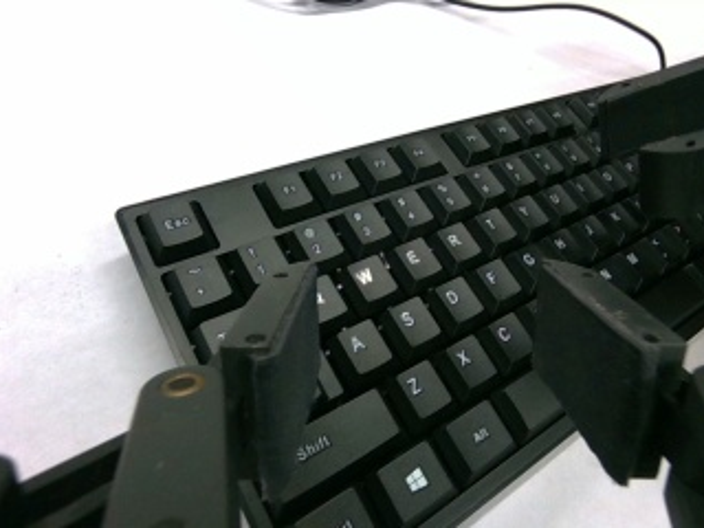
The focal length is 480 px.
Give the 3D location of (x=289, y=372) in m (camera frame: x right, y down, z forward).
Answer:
(-0.010, 0.018, 0.079)

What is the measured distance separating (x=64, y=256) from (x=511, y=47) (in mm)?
269

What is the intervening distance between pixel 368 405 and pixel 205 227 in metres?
0.076

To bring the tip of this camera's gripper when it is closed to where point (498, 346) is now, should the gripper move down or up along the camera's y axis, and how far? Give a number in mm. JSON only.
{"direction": "down", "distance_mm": 19}

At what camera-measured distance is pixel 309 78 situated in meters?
0.233

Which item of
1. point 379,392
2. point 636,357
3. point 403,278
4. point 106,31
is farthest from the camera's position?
point 106,31

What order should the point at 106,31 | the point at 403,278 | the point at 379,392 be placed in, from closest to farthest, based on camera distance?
the point at 379,392
the point at 403,278
the point at 106,31

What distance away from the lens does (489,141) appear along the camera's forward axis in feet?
0.678

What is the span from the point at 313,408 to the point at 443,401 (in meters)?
0.037

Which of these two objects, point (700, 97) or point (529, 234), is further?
point (529, 234)

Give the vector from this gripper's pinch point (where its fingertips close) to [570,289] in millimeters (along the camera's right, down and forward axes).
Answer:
(21, -3, -28)

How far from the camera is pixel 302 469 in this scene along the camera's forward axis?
0.121 meters

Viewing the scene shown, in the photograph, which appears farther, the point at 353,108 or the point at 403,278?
the point at 353,108

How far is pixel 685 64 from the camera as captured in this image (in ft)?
0.484

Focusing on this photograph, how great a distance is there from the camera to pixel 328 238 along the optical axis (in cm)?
15.8

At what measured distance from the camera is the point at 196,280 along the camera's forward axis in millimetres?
141

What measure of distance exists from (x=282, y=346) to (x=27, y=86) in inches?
7.23

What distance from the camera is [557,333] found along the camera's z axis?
0.089 meters

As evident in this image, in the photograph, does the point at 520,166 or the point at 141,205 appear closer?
the point at 141,205

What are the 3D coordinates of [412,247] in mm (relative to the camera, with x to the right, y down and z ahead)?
(21, -6, 163)

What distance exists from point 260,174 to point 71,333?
7.6 cm

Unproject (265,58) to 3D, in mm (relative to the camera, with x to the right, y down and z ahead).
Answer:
(-41, -99, 234)

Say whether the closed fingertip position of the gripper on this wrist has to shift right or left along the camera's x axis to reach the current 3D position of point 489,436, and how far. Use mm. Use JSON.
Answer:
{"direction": "right", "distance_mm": 21}

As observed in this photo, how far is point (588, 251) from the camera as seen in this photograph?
18.5cm

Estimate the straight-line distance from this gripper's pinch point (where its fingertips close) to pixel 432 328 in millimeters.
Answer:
39

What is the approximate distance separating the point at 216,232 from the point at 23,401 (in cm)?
6.9

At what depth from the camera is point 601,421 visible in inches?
2.96
